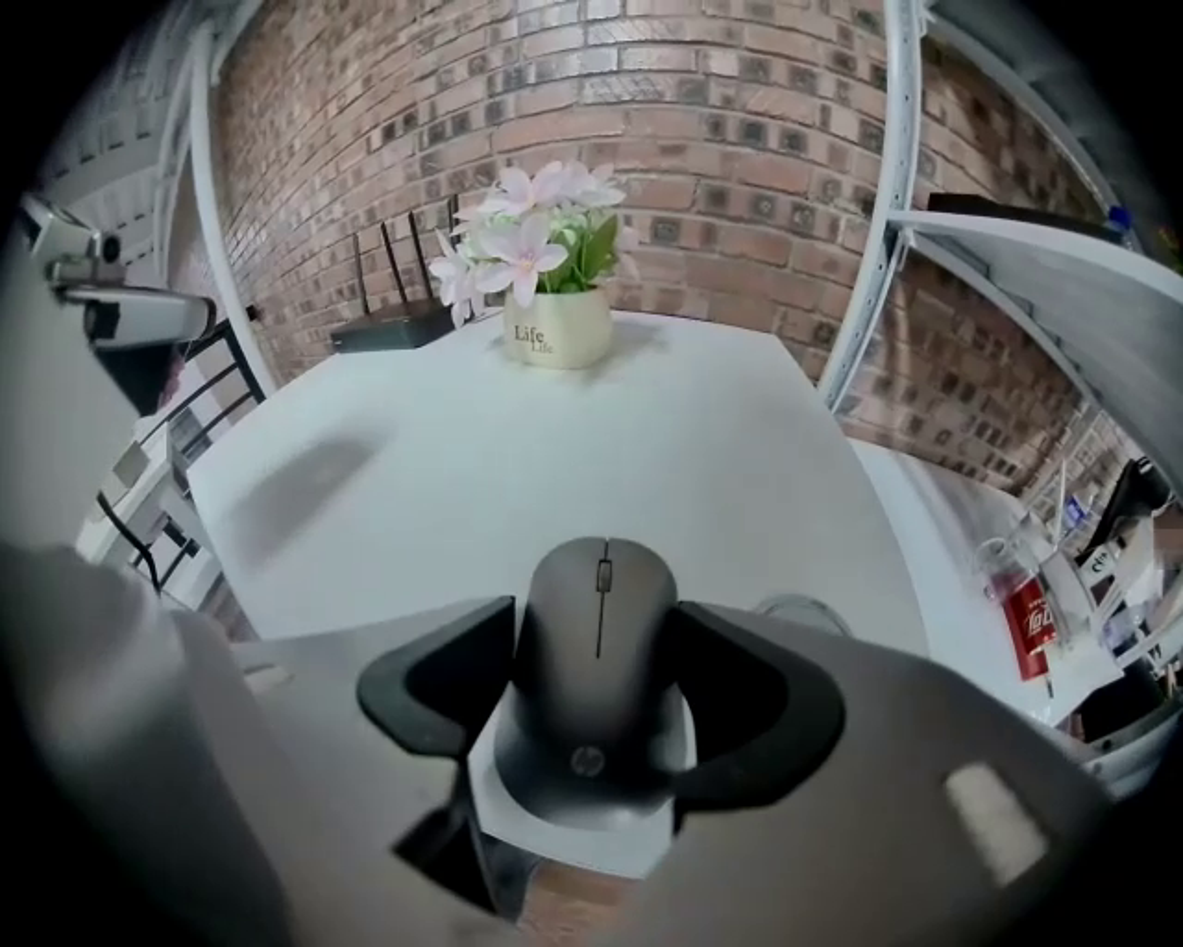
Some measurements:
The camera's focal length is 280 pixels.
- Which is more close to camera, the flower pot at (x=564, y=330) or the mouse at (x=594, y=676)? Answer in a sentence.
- Looking at the flower pot at (x=564, y=330) and the mouse at (x=594, y=676), what sits nearer the lens is the mouse.
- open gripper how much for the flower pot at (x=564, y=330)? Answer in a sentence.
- The estimated width of the flower pot at (x=564, y=330) is 7 cm.
